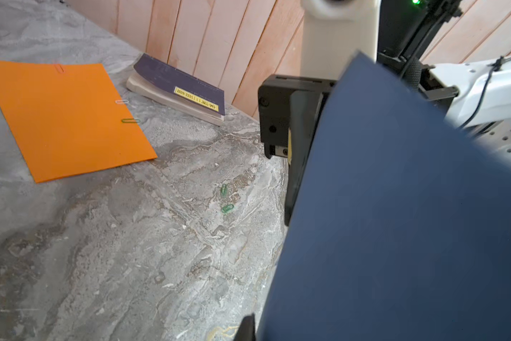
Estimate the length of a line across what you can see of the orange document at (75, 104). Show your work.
True size ≈ 16.0 cm
Endpoints: (13, 134), (114, 86)
Apparent size = √((114 − 13)² + (134 − 86)²) = 112 px
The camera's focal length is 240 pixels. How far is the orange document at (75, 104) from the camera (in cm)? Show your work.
Distance from the camera = focal length × true size ÷ apparent size = 240 × 16.0 ÷ 112 = 34.3 cm
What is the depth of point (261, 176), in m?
0.490
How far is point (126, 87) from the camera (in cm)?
43.8
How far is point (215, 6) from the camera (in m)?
0.528
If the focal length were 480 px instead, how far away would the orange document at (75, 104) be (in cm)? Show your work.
Distance from the camera = focal length × true size ÷ apparent size = 480 × 16.0 ÷ 112 = 68.6 cm
